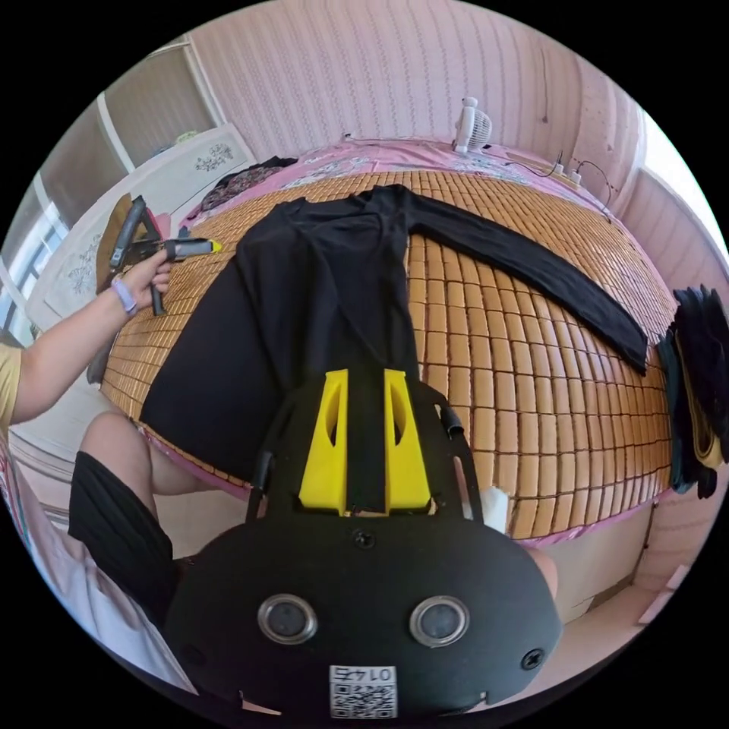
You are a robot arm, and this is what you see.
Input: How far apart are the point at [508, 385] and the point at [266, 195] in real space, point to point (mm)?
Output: 1025 millimeters
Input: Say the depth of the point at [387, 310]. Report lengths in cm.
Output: 26 centimeters
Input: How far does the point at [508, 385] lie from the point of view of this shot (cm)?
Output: 20 centimeters
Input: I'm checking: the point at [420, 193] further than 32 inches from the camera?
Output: no
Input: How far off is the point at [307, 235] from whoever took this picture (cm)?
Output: 35 centimeters
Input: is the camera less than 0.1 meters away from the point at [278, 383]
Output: no
